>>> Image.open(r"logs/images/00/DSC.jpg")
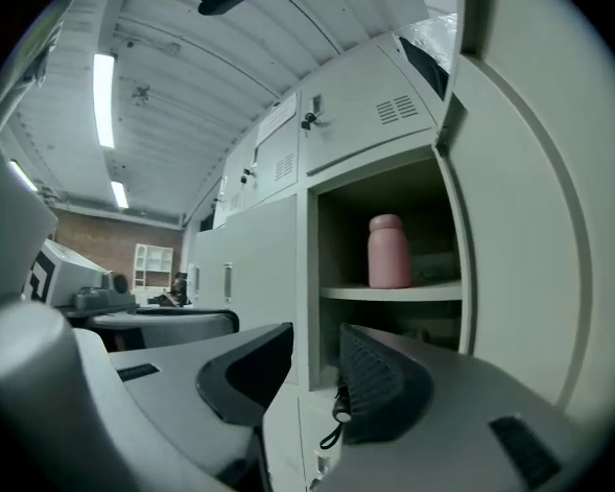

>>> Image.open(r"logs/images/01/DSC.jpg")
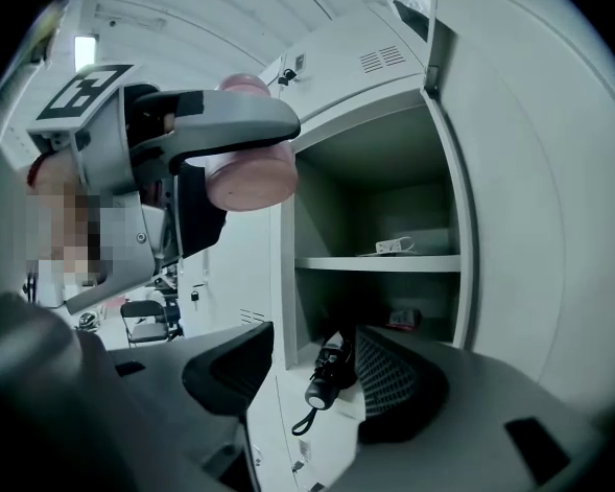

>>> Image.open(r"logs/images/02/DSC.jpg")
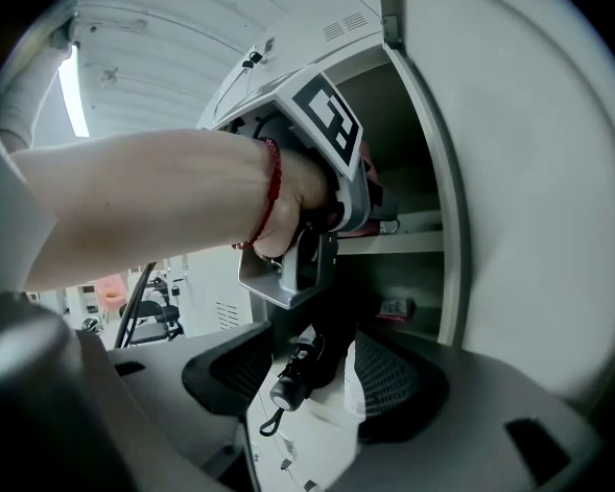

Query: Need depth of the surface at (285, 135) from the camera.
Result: Approximately 9.7 centimeters
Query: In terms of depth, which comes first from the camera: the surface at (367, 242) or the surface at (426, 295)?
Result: The surface at (367, 242)
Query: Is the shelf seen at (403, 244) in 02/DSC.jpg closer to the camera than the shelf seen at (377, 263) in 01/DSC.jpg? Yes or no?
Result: Yes
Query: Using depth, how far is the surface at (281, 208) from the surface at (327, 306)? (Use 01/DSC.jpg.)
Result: Approximately 28.9 centimeters
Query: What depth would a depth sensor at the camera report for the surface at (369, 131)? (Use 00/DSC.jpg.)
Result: Approximately 23.7 centimeters
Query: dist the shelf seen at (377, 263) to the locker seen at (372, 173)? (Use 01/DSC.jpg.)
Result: Approximately 30.9 centimeters
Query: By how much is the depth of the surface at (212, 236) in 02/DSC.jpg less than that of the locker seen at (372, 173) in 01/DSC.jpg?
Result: 32.3 centimeters
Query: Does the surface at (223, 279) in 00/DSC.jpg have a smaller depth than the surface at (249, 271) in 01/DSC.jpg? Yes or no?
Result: No
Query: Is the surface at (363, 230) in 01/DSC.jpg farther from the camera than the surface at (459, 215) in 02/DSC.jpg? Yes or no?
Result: Yes
